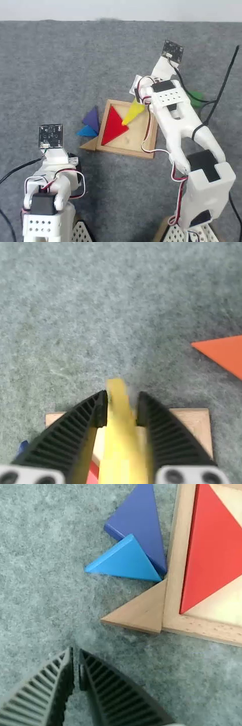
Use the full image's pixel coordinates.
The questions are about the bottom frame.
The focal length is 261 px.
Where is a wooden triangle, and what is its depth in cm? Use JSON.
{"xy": [140, 613], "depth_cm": 15.2}
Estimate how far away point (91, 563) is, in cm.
15.8
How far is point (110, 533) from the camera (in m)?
0.162
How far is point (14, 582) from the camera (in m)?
0.151
